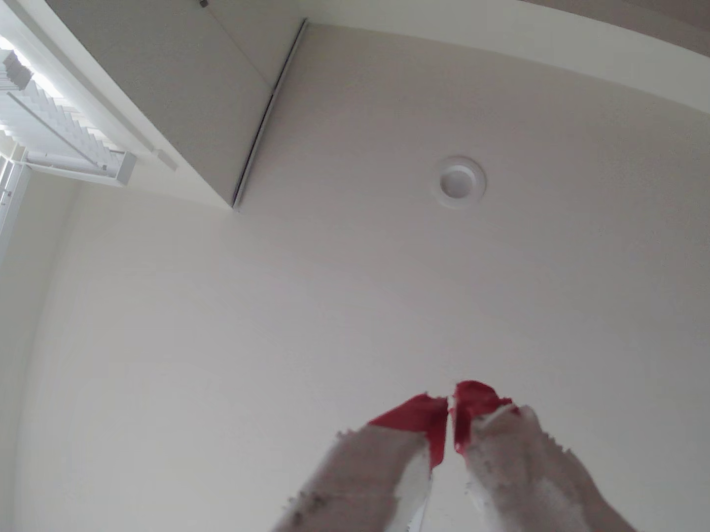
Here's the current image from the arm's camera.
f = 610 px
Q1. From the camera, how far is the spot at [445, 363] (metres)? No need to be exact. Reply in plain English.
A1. Approximately 0.60 m.

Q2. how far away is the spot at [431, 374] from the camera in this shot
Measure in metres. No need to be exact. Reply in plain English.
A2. 0.60 m from the camera.

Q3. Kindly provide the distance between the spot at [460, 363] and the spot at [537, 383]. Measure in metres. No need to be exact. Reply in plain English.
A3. About 0.08 m.

